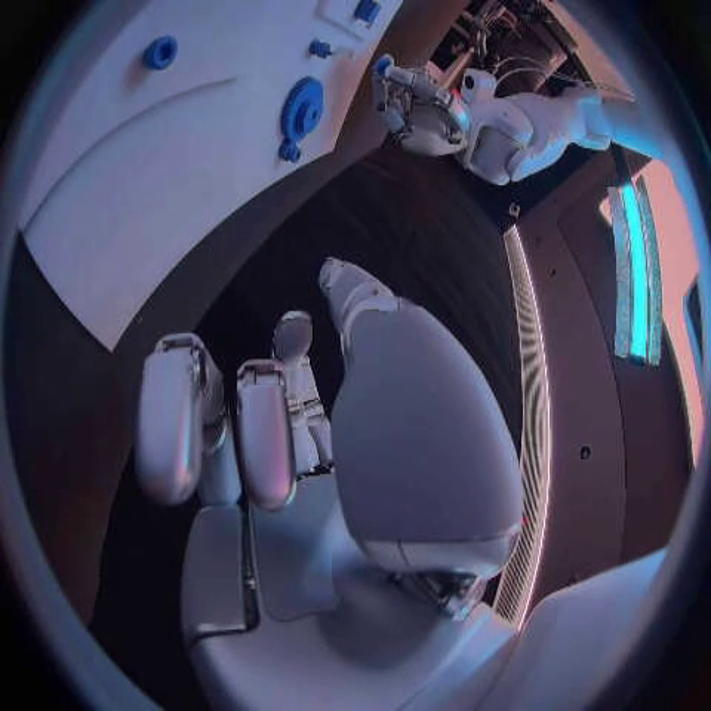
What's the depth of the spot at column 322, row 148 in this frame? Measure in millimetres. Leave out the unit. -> 257
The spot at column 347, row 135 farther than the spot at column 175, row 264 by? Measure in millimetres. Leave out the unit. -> 183
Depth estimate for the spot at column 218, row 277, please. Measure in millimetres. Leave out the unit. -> 231
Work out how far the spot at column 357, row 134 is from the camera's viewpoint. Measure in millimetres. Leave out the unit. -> 353
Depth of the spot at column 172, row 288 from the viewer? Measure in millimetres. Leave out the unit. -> 151
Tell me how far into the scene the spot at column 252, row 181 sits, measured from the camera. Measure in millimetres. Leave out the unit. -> 172
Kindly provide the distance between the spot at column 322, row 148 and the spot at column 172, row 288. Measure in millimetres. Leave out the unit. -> 272
